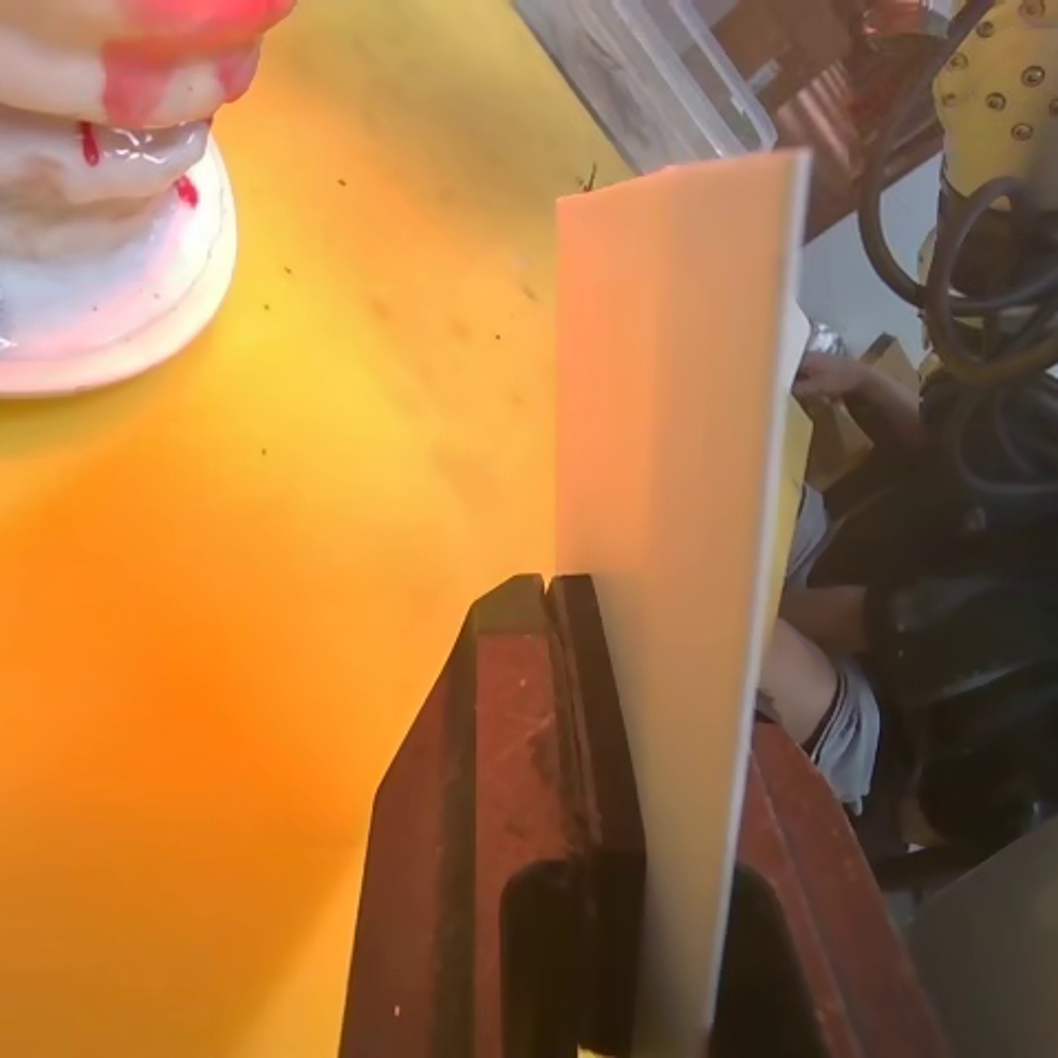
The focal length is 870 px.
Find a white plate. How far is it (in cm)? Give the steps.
Position in the image: (87, 325)
Endpoints: (6, 260), (65, 393)
Size in pixels = sqrt((65 - 6)**2 + (393 - 260)**2) = 145 px
Physical size ~ 2.2 cm
Depth = focal length * physical size / size in pixels = 870 * 2.2 / 145 = 13.2 cm
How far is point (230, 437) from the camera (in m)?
0.17
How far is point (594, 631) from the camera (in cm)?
7.2
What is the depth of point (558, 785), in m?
0.06
